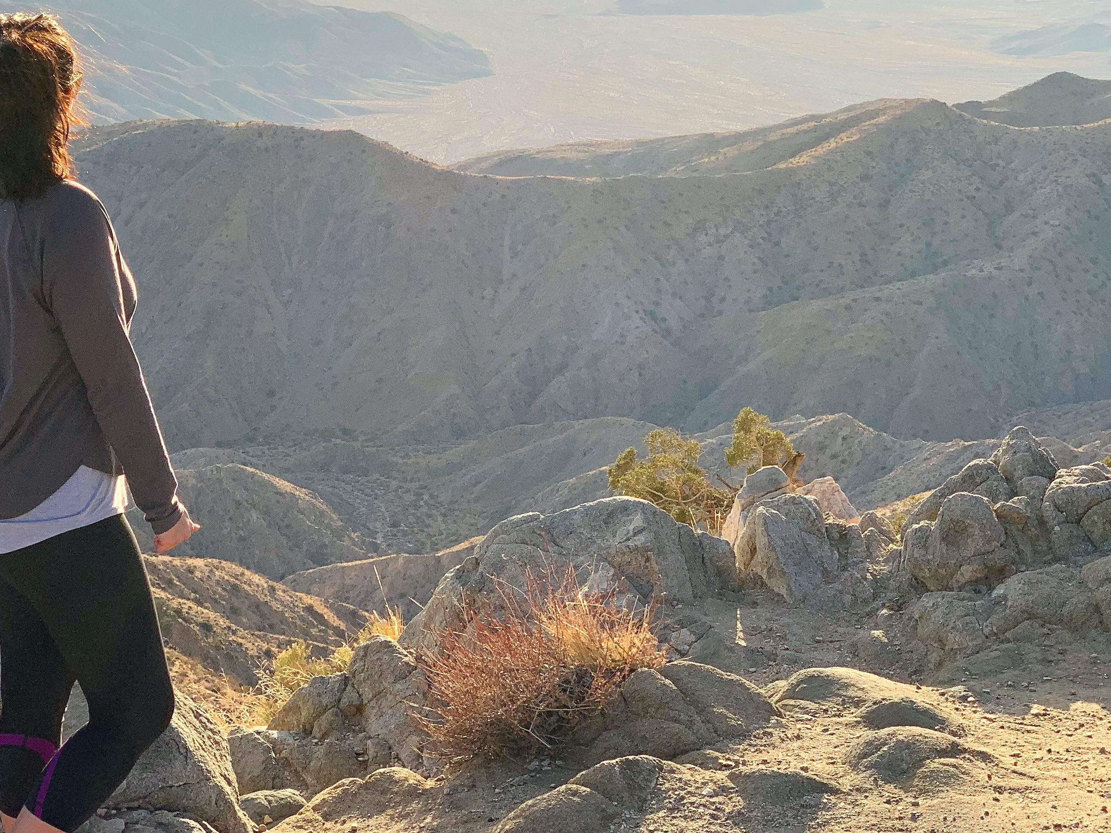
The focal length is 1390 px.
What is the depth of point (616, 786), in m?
5.42
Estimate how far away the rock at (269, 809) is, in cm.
672.3
